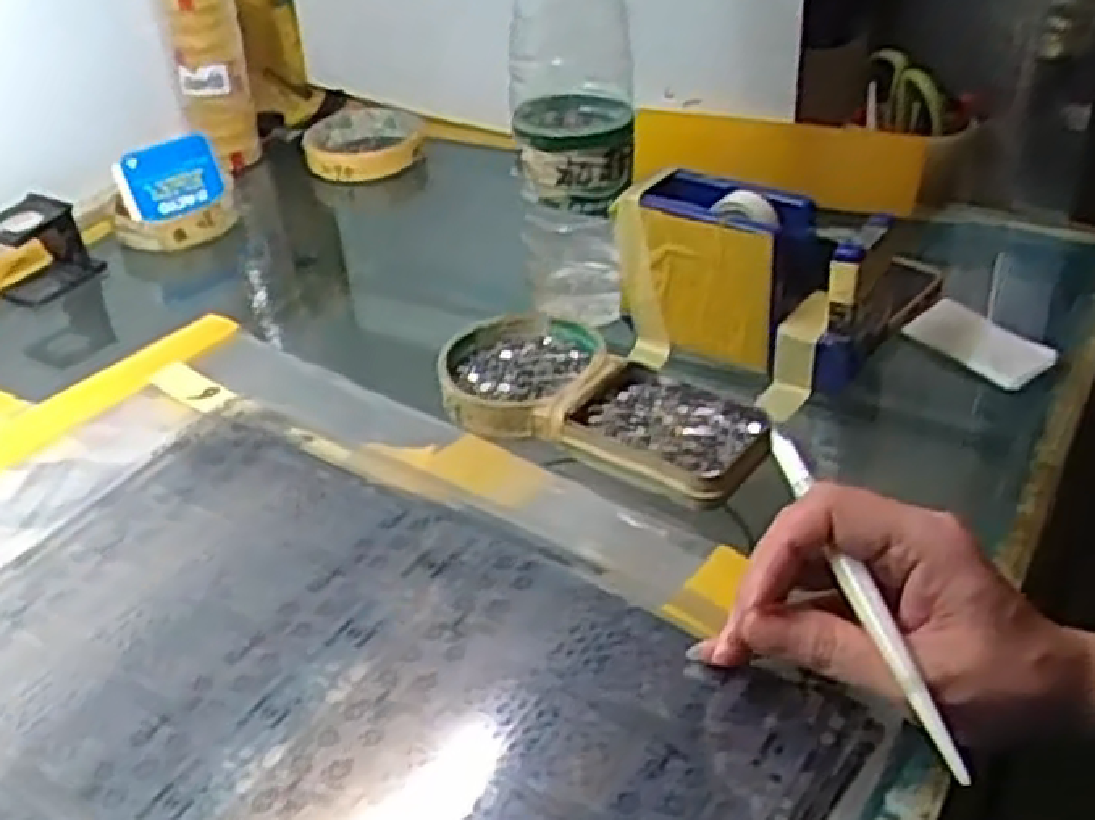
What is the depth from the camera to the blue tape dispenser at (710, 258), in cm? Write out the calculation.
Opposite edges: (619, 252), (831, 252)
Physical span across the view ≈ 10.7 cm
Apparent span = 831 - 619 = 212 px
Focal length ≈ 1160 px
Distance = focal length × physical span / apparent span = 1160 × 10.7 / 212 = 58.5 cm
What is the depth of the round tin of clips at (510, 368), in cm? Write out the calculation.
Opposite edges: (436, 362), (604, 361)
Physical span across the view ≈ 8.4 cm
Apparent span = √((604 - 436)² + (362 - 361)²) = 168 px
Distance = focal length × physical span / apparent span = 1160 × 8.4 / 168 = 58.0 cm
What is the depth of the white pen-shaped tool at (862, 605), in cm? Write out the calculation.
Opposite edges: (772, 428), (964, 786)
Physical span across the view ≈ 13.5 cm
Apparent span = √((964 - 772)² + (786 - 428)²) = 406 px
Distance = focal length × physical span / apparent span = 1160 × 13.5 / 406 = 38.6 cm
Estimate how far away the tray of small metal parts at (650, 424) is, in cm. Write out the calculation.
Opposite edges: (574, 399), (755, 469)
Physical span across the view ≈ 8.9 cm
Apparent span = √((755 - 574)² + (469 - 399)²) = 194 px
Distance = focal length × physical span / apparent span = 1160 × 8.9 / 194 = 53.2 cm
